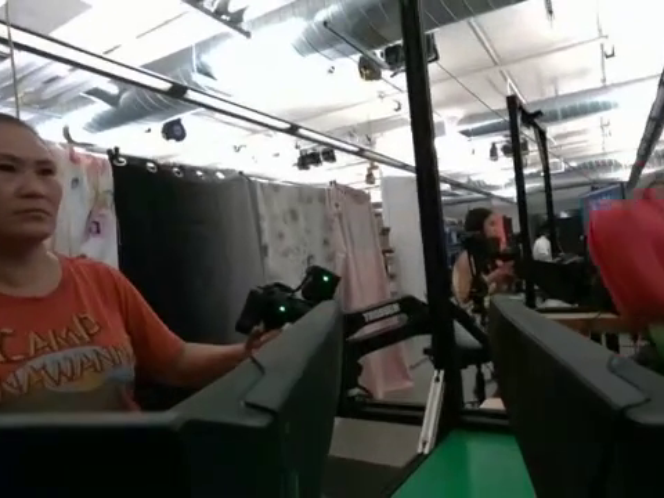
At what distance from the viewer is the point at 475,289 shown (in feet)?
7.579

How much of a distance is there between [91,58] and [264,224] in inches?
54.55

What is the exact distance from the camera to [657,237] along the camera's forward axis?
0.464ft

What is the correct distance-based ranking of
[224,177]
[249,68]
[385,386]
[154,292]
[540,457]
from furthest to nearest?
[385,386]
[249,68]
[224,177]
[154,292]
[540,457]

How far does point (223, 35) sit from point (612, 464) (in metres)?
3.311

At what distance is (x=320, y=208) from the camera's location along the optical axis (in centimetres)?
349.7

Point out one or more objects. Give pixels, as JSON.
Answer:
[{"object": "orange shirt", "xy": [8, 332]}]

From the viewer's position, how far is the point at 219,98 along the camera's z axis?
3538mm

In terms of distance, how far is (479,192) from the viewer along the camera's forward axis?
495.4cm

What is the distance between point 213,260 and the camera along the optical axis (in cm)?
272.1

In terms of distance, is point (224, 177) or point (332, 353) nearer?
point (332, 353)

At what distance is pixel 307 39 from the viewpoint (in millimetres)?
3041

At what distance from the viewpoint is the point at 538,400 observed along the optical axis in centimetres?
7.7

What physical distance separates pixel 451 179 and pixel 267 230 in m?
2.581

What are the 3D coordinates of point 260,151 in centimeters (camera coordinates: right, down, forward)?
(-71.5, -99.6, 463.2)

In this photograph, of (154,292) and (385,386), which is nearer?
(154,292)

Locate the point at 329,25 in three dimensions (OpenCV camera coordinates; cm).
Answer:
(-0.9, -144.2, 288.1)

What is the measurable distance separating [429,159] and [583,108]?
14.406 feet
